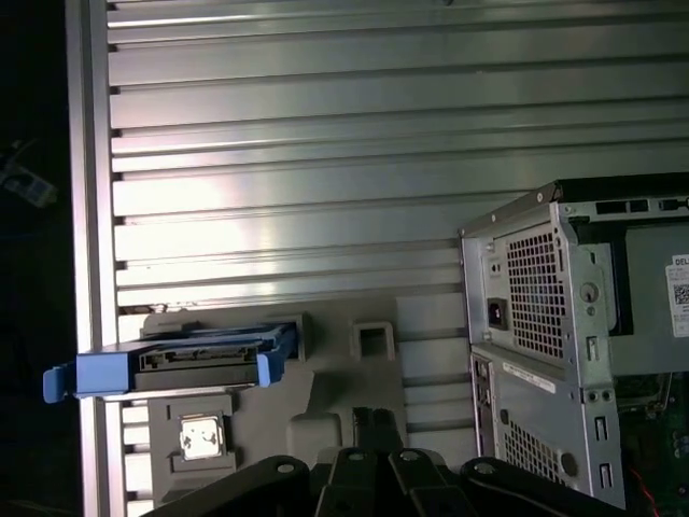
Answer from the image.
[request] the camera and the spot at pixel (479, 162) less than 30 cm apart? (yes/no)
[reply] No
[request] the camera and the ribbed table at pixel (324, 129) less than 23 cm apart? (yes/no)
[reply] No
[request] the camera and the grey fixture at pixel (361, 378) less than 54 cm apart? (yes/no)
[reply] Yes
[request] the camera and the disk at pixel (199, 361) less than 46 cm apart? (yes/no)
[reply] Yes
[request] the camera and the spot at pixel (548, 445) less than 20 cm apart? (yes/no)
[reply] No
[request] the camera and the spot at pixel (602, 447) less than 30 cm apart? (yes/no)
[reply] Yes
